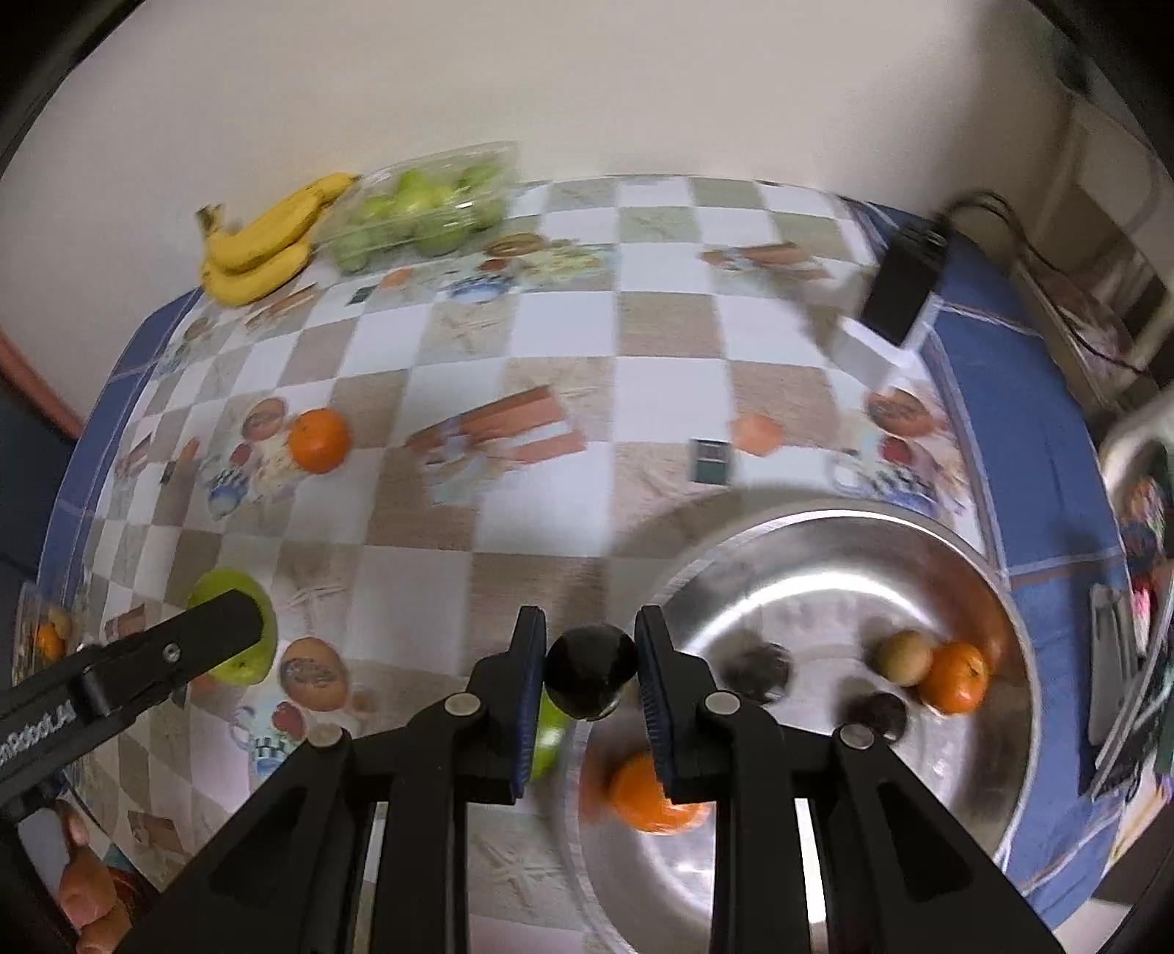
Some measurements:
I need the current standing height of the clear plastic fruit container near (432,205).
It's 0.049 m tall.
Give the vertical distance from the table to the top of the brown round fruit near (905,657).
Its top is 0.022 m up.
